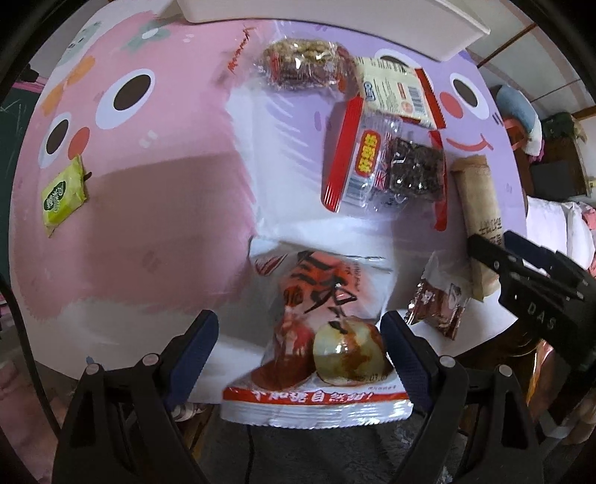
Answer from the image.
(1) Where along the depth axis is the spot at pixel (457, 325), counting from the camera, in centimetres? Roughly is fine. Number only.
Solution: 15
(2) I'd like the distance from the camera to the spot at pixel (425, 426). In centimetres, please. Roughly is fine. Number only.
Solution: 4
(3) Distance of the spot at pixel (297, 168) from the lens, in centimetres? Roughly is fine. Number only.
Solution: 14
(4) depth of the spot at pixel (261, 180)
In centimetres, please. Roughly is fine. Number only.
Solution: 14
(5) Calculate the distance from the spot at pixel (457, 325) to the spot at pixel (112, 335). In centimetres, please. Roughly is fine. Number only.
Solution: 28
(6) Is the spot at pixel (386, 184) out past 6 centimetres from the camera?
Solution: yep
